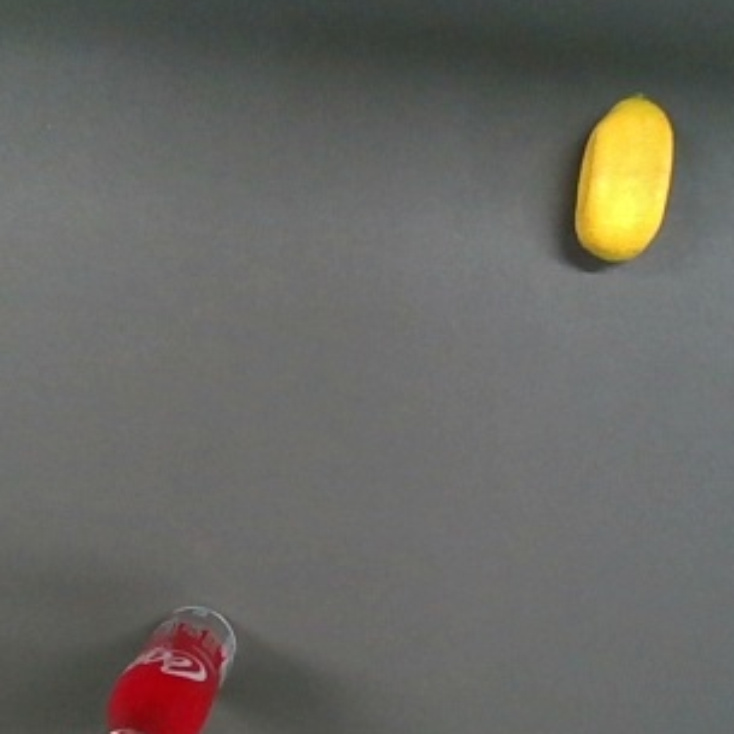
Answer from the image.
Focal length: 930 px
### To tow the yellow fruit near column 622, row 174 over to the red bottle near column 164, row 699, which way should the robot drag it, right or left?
left

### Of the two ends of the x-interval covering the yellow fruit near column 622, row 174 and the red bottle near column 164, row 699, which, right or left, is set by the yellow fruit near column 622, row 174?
right

